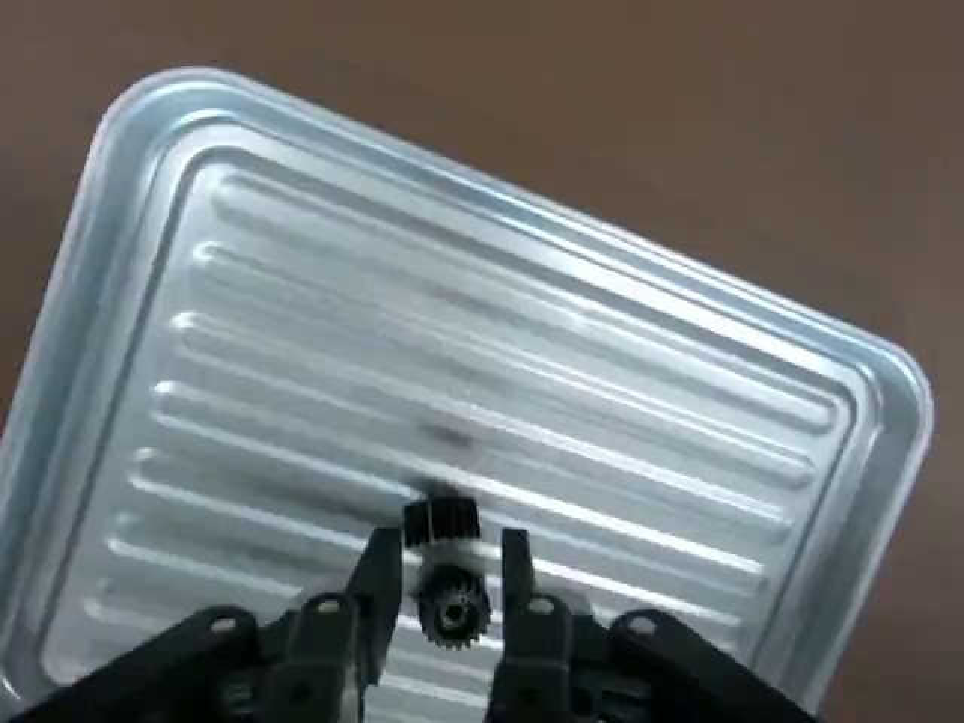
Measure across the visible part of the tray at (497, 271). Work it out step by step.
Physical size ≈ 26.3 cm
Edges: (15, 394), (930, 394)
Apparent size = 930 - 15 = 915 px
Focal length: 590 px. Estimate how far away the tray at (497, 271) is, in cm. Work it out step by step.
Distance = focal length × physical size / apparent size = 590 × 26.3 / 915 = 17.0 cm
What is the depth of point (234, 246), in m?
0.16
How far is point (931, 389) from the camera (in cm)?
19.8
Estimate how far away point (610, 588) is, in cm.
18.9
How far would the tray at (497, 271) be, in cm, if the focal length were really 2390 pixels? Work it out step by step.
Distance = focal length × physical size / apparent size = 2390 × 26.3 / 915 = 68.7 cm
